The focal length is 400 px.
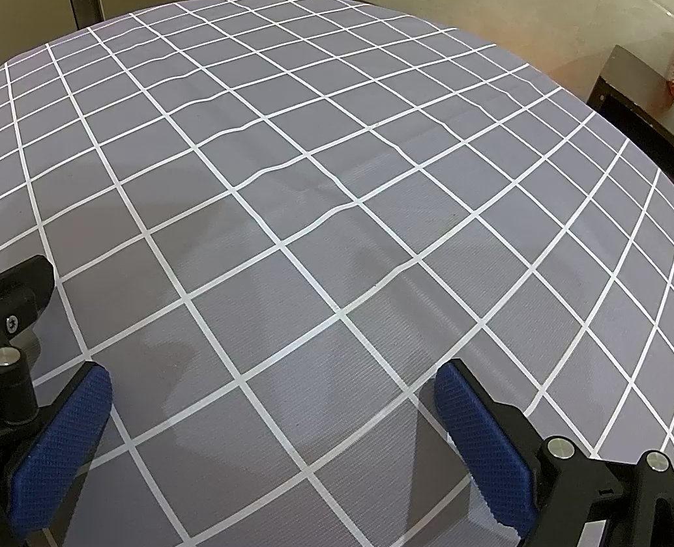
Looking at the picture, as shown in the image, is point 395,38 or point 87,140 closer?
point 87,140

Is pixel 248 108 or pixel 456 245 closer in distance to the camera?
pixel 456 245

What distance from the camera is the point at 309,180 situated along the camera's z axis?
0.160 meters

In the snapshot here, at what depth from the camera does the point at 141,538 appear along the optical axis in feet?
0.269

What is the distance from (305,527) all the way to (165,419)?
0.165ft

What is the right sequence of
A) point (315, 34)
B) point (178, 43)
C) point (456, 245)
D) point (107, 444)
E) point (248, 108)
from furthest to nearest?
point (315, 34) > point (178, 43) > point (248, 108) > point (456, 245) > point (107, 444)

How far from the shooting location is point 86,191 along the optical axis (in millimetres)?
143

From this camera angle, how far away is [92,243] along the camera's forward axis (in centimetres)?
13.0

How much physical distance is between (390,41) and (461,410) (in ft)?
0.821

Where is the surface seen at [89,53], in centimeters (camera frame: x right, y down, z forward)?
(-16.8, -15.6, 21.1)

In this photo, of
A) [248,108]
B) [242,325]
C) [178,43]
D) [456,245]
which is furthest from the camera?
[178,43]

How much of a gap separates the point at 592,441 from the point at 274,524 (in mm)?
111

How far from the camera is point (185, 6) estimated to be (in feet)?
0.858

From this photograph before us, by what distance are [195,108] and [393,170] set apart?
102 millimetres

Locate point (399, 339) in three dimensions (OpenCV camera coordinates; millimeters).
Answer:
(21, 21, 128)

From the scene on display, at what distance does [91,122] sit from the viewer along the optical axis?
0.169 m

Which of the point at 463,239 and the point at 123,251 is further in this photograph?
the point at 463,239

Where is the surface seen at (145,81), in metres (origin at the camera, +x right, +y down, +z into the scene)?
(-0.106, -0.110, 0.192)

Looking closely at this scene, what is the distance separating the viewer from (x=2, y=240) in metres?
0.123

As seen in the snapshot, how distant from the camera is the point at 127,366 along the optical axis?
109mm

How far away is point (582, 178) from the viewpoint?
0.194 metres

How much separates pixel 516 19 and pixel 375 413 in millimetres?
1097
